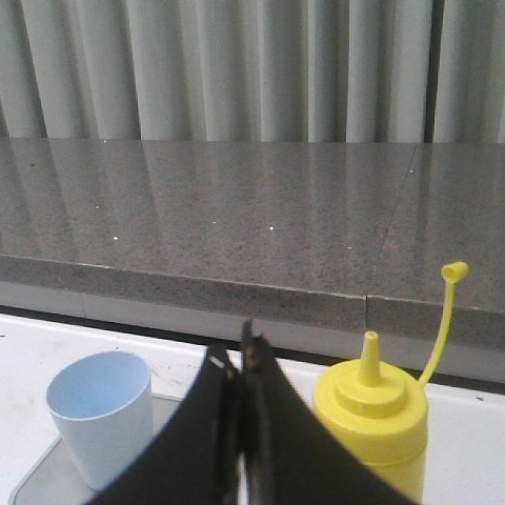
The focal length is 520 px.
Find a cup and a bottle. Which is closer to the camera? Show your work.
Cup: pixel (100, 404), depth ≈ 40.1 cm
Bottle: pixel (371, 404), depth ≈ 26.8 cm
Compare the depths: 26.8 < 40.1
Answer: bottle
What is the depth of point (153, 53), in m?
1.19
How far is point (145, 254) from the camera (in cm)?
64.7
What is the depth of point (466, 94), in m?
0.99
